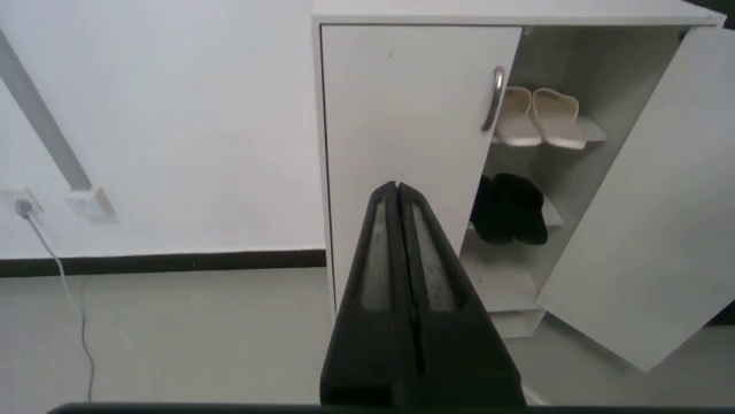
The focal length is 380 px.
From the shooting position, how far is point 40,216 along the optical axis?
87.0 cm

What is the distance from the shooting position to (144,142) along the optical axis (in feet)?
2.489

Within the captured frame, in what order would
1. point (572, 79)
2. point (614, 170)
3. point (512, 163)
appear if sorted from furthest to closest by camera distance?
1. point (512, 163)
2. point (572, 79)
3. point (614, 170)

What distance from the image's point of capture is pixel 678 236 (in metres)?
0.565

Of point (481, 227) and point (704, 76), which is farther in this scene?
point (481, 227)

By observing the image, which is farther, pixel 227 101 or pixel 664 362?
pixel 664 362

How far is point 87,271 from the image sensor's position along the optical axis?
993 mm

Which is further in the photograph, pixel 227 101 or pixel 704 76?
pixel 227 101

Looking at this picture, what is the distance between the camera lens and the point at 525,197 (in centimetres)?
75.6

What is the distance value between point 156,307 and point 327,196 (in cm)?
68.4

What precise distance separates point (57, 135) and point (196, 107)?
0.935ft

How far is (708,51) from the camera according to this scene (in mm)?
443

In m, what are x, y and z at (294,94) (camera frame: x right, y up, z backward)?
(-0.136, 0.224, -0.716)

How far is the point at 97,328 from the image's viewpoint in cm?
90.3

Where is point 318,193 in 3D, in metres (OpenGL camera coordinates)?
(-0.110, 0.043, -0.878)

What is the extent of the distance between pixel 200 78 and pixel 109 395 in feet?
2.254

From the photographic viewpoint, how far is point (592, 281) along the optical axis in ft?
2.294

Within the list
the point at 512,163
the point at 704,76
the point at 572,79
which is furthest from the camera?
the point at 512,163

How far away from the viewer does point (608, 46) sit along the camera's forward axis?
0.597m

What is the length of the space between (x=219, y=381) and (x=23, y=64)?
0.710 metres

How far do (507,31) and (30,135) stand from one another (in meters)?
0.883

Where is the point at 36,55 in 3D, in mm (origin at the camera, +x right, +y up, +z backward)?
(-567, 269, -638)

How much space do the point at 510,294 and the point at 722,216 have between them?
42.0cm
